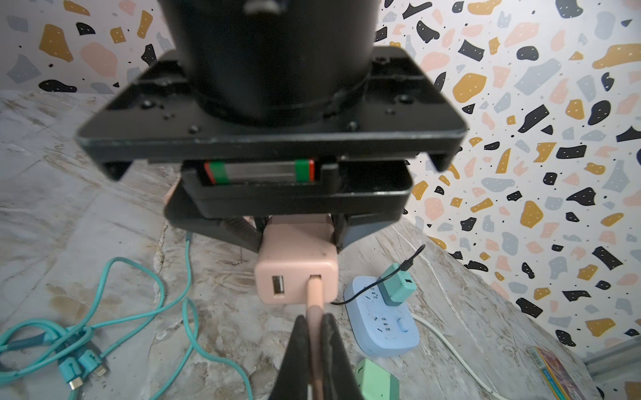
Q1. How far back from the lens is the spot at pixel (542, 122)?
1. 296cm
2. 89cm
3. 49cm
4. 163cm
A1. 3

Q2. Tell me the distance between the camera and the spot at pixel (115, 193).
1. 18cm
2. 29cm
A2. 2

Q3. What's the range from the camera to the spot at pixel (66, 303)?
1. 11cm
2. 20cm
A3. 2

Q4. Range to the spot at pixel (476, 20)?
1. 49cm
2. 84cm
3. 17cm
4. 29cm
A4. 1

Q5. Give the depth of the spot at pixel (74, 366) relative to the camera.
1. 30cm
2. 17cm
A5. 2

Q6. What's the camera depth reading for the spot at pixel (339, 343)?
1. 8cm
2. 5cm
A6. 1

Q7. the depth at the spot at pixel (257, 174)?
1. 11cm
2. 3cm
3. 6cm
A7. 3

